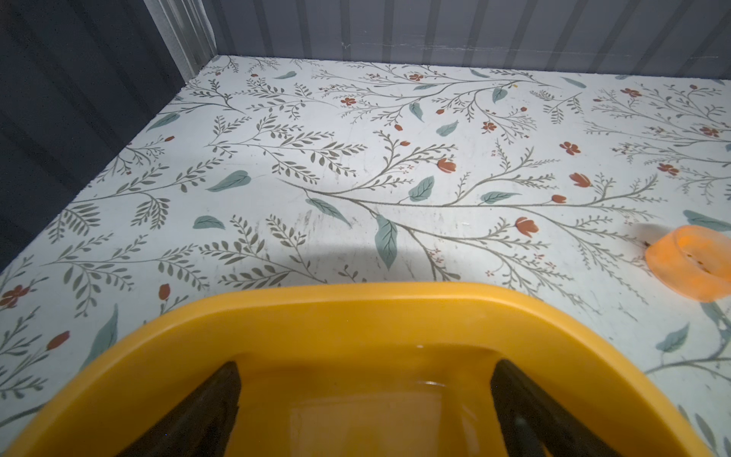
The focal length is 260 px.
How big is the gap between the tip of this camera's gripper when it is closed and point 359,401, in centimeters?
3.1

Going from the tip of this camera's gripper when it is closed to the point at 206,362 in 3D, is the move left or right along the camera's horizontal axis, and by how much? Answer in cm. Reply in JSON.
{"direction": "left", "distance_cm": 5.3}

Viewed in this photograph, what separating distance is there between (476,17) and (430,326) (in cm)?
38.3

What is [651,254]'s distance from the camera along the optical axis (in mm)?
160

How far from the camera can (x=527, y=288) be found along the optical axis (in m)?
0.15

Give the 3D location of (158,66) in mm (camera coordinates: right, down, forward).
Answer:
(-260, -190, 321)

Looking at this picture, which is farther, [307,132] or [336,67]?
[336,67]

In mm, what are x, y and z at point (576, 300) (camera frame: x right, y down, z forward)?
(122, 39, 148)

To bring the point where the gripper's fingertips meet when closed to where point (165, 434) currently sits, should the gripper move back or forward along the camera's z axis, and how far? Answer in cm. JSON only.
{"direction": "back", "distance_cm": 3.1}

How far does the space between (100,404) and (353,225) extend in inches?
5.29

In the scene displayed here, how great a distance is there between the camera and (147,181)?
20.2cm

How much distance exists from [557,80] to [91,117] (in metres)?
0.50

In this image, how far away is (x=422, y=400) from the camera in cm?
11.6

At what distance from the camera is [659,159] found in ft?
0.72

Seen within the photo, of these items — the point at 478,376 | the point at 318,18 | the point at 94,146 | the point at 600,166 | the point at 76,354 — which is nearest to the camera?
the point at 478,376

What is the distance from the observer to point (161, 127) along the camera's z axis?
9.56 inches

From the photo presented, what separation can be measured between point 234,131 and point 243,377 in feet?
0.68

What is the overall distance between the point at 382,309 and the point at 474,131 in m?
0.22

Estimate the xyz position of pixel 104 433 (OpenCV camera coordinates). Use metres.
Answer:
(-0.072, 0.052, 0.070)

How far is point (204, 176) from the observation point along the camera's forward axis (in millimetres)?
205

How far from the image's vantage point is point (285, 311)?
80 mm

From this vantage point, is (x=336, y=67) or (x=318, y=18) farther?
(x=318, y=18)

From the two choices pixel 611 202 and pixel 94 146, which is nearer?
pixel 611 202

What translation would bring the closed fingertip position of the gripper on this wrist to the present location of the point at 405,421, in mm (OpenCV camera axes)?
(18, 27, 17)

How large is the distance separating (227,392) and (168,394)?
0.02 m

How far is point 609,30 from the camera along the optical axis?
0.32 meters

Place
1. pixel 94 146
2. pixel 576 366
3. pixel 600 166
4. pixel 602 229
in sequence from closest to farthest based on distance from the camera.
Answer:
pixel 576 366, pixel 602 229, pixel 600 166, pixel 94 146
